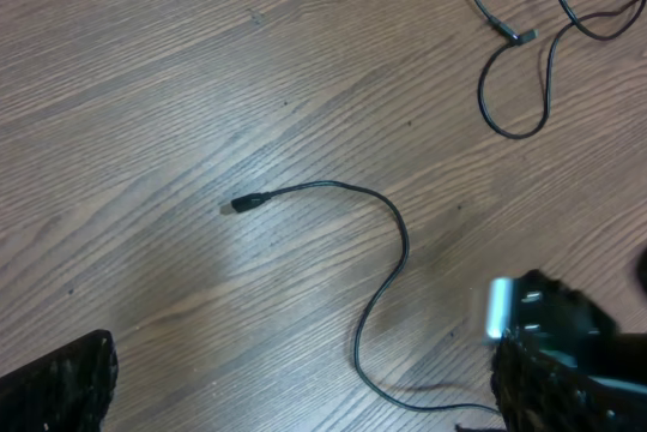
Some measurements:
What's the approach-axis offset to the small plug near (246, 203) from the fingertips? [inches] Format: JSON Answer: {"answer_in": 11.0}
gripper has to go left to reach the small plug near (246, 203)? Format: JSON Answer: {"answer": true}
